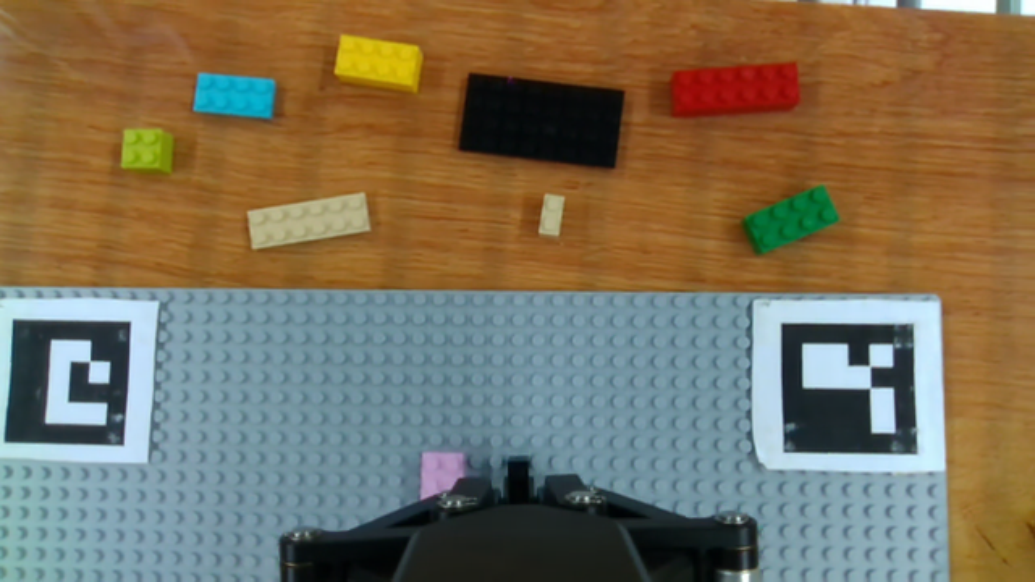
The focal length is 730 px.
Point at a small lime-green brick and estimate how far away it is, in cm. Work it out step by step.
Location: (146, 143)
Edge pixels: (147, 130), (147, 172)
Span in pixels = 172 − 130 = 42 px
Real span ≈ 1.7 cm
Depth = focal length × real span ÷ span in pixels = 730 × 1.7 ÷ 42 = 29.5 cm
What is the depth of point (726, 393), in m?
0.287
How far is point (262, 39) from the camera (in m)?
0.311
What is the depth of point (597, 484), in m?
0.286
